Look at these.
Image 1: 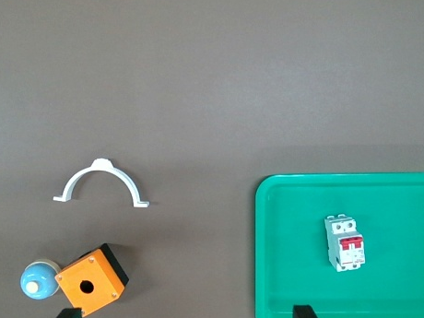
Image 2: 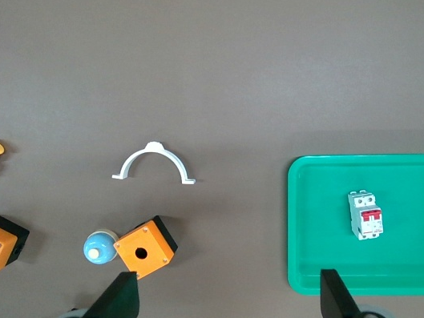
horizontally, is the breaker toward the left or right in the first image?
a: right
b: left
a: right
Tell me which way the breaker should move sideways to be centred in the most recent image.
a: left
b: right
a: left
